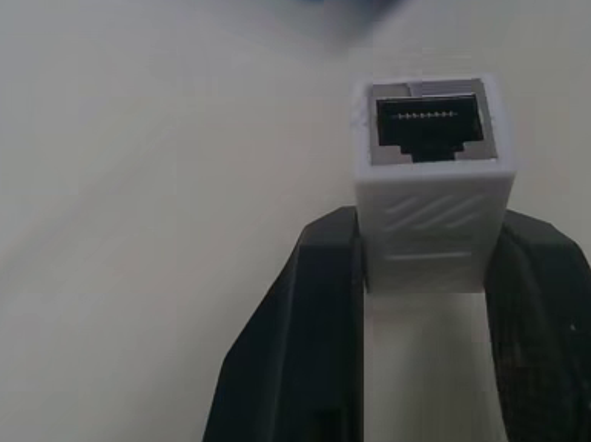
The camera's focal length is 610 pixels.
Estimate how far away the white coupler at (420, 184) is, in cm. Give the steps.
Real size ≈ 2.0 cm
Opposite edges: (355, 186), (513, 183)
Size in pixels = √((513 − 355)² + (186 − 183)²) = 158 px
Distance = focal length × real size / size in pixels = 610 × 2.0 / 158 = 7.7 cm
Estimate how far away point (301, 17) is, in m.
0.161
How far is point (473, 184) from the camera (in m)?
0.079
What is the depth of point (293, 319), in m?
0.068
